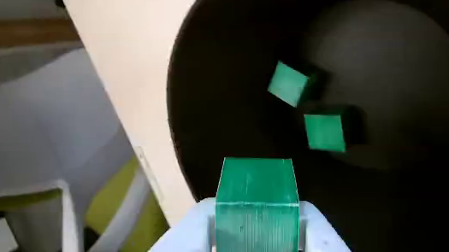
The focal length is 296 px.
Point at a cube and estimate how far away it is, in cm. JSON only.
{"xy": [257, 208], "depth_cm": 8.0}
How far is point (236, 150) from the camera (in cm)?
16.0
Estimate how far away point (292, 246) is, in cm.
8.1
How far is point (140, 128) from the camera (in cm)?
28.1
